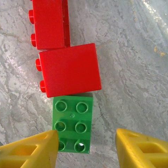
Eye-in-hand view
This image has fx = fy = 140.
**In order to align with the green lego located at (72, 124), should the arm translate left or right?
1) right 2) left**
2

